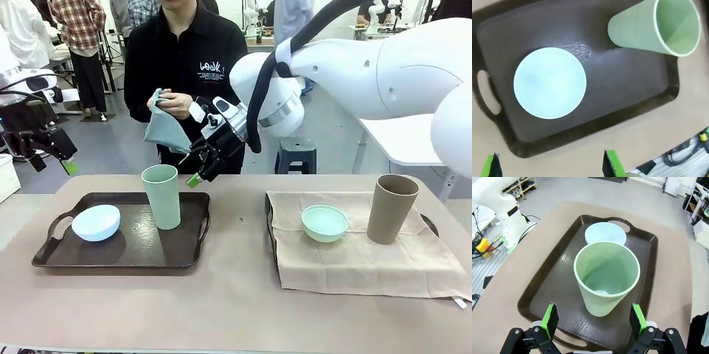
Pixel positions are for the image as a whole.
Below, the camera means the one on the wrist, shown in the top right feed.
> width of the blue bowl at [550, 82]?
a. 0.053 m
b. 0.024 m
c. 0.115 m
c
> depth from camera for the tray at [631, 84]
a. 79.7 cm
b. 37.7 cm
b
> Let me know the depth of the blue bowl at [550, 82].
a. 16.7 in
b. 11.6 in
b
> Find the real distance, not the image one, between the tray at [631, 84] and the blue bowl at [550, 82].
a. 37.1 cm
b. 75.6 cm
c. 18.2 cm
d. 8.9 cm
c
